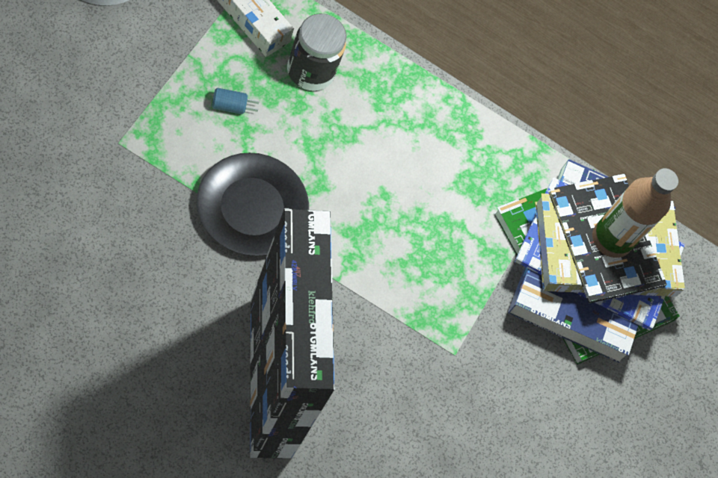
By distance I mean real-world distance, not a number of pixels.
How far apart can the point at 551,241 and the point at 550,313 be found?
0.322 ft

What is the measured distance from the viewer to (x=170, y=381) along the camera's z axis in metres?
1.806

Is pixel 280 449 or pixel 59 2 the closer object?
pixel 280 449

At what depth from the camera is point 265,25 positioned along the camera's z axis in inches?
78.79

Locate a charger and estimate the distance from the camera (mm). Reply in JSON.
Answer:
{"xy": [232, 101], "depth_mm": 1961}

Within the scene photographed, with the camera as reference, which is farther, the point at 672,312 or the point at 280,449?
the point at 672,312

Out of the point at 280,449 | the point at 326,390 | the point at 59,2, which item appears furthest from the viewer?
the point at 59,2

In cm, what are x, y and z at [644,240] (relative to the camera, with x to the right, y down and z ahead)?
(39.3, 0.2, 191.0)

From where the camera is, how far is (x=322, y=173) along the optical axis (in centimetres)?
197.0

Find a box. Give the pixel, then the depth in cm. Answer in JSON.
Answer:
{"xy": [292, 334], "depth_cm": 154.1}

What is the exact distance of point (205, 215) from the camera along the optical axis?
1.893m

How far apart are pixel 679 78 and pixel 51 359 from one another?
1931 mm

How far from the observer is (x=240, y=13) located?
2010 millimetres

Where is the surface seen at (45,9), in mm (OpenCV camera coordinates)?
(-448, -329, 1987)

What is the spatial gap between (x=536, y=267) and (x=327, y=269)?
16.80 inches

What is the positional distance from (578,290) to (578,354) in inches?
3.57

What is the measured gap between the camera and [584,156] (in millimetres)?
3108

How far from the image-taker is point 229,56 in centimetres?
201.5

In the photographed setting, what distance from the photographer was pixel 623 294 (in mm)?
1880
